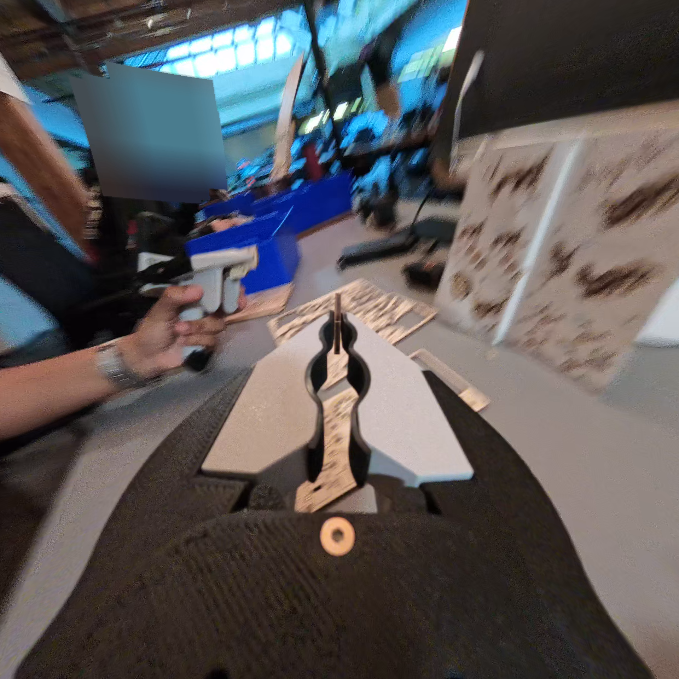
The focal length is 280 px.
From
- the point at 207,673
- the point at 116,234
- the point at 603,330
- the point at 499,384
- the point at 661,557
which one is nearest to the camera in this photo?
the point at 207,673

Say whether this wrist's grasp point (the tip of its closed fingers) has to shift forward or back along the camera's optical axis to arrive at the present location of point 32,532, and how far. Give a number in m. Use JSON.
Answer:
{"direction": "forward", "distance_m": 0.095}

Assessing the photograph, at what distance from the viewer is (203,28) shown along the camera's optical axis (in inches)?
179.33

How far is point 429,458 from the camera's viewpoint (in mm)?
67

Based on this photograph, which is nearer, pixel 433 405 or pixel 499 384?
pixel 433 405

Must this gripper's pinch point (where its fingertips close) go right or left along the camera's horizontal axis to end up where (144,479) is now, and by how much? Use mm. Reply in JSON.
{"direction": "left", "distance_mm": 43}

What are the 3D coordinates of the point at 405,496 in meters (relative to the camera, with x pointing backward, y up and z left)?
(-0.059, -0.033, -0.014)

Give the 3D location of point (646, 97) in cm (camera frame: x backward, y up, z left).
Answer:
(-18.0, 15.3, -19.4)

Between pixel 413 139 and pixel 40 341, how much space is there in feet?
14.643

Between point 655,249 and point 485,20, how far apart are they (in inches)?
11.13

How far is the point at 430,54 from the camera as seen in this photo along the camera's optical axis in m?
4.832

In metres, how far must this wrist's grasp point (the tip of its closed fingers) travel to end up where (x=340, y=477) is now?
0.132

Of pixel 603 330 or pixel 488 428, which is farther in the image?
pixel 603 330

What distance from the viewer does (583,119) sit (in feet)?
0.691

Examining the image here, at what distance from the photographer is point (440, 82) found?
68.96 inches

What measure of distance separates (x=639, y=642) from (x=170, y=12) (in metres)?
7.123

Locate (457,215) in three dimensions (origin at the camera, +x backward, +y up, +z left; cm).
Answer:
(-62.1, 27.0, -25.8)

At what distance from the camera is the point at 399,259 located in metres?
0.514

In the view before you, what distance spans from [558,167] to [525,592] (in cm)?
26.8

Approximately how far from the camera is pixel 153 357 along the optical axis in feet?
1.098

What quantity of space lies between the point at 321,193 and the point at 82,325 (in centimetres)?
99.7

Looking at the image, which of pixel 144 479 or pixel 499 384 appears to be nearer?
pixel 144 479

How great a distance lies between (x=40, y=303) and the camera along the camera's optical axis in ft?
3.049

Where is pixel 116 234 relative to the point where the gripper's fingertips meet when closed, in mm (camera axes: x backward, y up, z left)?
(-877, 363, 807)

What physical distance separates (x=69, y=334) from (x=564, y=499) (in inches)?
55.82

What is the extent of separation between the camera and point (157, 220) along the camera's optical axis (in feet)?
1.161

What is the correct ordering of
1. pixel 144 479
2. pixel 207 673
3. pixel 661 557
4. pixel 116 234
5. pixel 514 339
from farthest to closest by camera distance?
pixel 116 234
pixel 514 339
pixel 661 557
pixel 144 479
pixel 207 673
